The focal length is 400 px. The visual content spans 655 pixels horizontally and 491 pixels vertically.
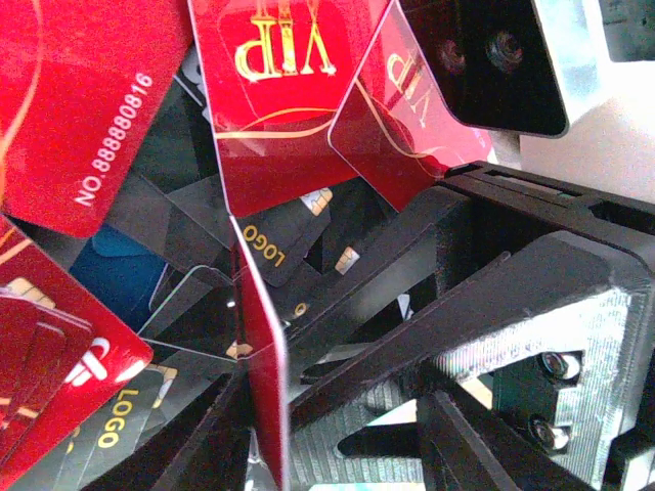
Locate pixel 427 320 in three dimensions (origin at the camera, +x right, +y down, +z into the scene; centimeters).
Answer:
(2.0, 1.5, 8.3)

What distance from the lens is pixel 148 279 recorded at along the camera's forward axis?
0.088 meters

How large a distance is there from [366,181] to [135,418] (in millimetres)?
86

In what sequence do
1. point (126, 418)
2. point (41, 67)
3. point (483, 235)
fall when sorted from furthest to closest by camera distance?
point (483, 235) > point (126, 418) > point (41, 67)

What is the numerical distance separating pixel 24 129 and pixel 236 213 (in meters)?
0.042

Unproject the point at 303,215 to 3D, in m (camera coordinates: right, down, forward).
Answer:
(-0.008, -0.009, 0.108)

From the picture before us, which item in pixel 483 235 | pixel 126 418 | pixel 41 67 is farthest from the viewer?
pixel 483 235

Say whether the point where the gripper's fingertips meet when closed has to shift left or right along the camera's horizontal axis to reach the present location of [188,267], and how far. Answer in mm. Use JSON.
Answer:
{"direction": "left", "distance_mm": 34}

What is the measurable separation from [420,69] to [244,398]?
0.105 m

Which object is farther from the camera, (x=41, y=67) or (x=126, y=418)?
(x=126, y=418)

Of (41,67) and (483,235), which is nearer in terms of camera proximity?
(41,67)

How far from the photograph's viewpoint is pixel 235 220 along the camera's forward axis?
96 mm

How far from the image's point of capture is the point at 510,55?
0.083m

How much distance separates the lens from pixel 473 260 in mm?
120

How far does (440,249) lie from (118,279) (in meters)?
0.081

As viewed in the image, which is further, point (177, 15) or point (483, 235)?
point (483, 235)

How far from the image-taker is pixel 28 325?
70 mm

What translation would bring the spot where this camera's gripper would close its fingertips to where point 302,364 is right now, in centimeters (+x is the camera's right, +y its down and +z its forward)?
(-0.8, -0.4, 1.2)

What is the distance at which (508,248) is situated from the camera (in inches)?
4.12

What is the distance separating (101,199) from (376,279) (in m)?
0.066

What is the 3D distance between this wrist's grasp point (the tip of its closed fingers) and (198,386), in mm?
35

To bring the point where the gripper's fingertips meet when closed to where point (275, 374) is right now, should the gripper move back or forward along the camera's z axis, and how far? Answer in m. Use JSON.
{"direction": "back", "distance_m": 0.021}

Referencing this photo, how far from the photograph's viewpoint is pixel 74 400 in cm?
7.8

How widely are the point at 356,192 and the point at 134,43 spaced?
6.7 cm

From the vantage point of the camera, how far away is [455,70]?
0.098 meters

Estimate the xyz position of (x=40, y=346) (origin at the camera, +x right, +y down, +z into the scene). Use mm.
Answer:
(-53, 18, 72)

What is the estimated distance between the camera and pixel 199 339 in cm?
9.8
